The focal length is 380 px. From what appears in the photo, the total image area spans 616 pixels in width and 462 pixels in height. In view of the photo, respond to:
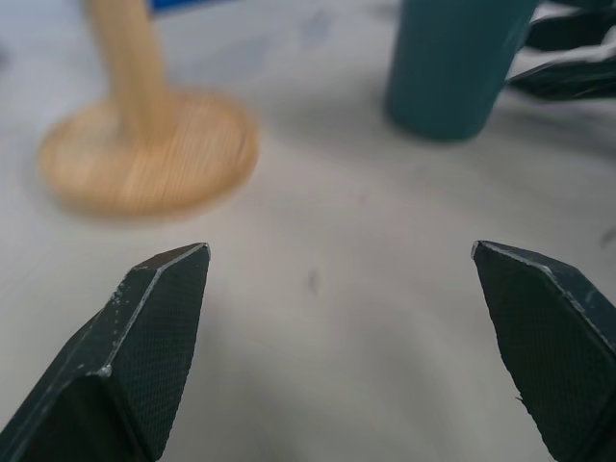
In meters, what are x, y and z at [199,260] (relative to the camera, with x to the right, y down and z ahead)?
(-0.027, 0.007, 0.096)

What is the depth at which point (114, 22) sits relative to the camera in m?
0.185

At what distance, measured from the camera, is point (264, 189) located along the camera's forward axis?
21.6 cm

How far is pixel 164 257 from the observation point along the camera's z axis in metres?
0.084

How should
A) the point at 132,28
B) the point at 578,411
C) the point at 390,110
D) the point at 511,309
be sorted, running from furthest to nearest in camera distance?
the point at 390,110 → the point at 132,28 → the point at 511,309 → the point at 578,411

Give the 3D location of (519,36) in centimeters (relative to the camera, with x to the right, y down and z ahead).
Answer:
(12.3, -11.5, 21.7)

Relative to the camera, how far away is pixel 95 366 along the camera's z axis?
5.6 cm

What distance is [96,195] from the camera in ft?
0.650

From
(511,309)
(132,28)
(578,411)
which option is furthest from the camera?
(132,28)

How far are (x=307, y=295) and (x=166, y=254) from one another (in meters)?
0.077

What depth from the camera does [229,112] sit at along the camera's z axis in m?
0.263

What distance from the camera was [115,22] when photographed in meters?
0.185

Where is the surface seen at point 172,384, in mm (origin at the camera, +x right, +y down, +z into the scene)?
(-27, 30, 74)

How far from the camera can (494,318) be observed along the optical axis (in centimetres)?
9.2

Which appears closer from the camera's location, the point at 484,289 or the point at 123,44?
the point at 484,289

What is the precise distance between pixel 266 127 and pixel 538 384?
0.233m

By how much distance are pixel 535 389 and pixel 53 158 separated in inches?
9.83

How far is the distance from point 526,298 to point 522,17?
0.657 ft

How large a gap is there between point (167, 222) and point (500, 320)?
6.29 inches

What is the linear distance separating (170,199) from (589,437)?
0.192m

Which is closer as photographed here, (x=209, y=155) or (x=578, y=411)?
(x=578, y=411)

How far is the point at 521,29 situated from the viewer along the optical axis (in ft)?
0.701

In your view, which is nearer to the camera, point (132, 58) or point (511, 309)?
point (511, 309)
